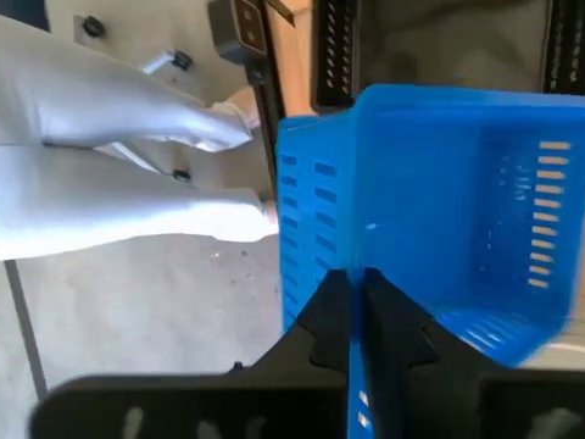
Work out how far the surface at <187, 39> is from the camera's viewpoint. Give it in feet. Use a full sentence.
From where the picture was taken, the surface at <187, 39> is about 4.4 ft away.

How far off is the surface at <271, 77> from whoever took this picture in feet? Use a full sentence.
The surface at <271, 77> sits 1.2 ft from the camera.

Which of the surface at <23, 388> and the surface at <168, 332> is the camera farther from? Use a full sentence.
Of the surface at <23, 388> and the surface at <168, 332>, the camera is farther from the surface at <23, 388>.

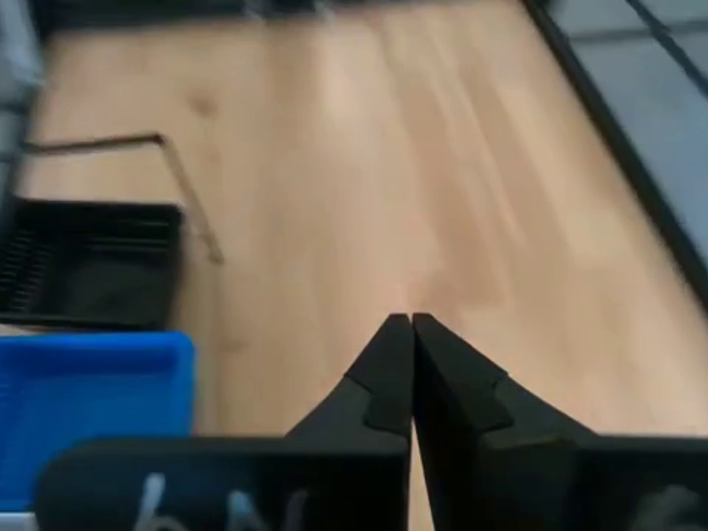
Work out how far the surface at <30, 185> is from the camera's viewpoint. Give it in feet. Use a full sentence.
From where the picture was taken, the surface at <30, 185> is about 1.8 ft away.

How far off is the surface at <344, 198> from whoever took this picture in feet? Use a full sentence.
The surface at <344, 198> sits 1.8 ft from the camera.

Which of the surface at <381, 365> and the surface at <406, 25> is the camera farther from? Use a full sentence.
Of the surface at <381, 365> and the surface at <406, 25>, the camera is farther from the surface at <406, 25>.

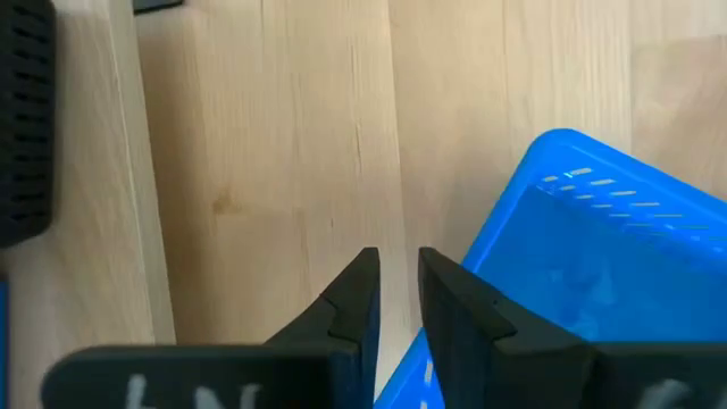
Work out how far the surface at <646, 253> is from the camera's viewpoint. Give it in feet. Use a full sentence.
From where the picture was taken, the surface at <646, 253> is about 0.5 ft away.

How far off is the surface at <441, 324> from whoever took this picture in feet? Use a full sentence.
The surface at <441, 324> sits 0.3 ft from the camera.

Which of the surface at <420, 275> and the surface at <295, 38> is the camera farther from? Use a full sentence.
Of the surface at <420, 275> and the surface at <295, 38>, the camera is farther from the surface at <295, 38>.

